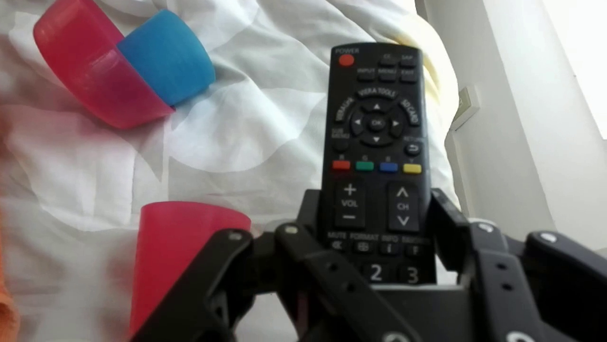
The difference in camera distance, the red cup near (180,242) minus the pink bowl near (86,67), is -4 centimeters.
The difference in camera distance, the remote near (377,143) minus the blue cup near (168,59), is -15 centimeters.
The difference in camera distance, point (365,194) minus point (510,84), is -70 centimeters.
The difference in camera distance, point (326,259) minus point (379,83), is -7 centimeters.
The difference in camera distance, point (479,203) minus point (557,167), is 26 centimeters.
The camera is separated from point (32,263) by 24 centimeters.
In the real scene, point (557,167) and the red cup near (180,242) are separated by 77 centimeters, point to point.
